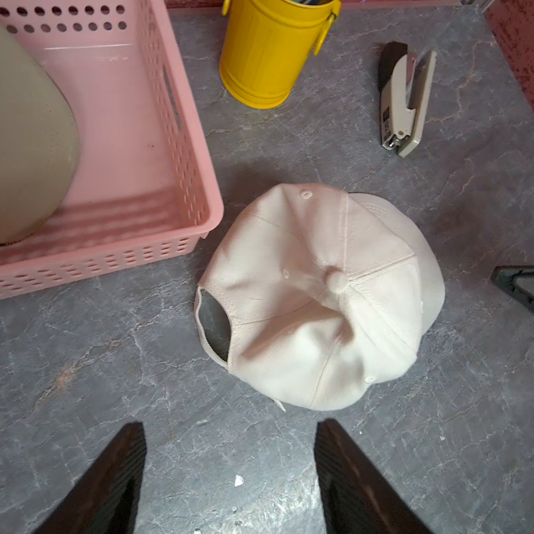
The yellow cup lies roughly 307mm from the fingertips.
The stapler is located 408mm from the end effector's fingertips.
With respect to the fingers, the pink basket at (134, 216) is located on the left.
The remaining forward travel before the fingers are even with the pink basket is 217mm.
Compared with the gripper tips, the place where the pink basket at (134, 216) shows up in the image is higher.
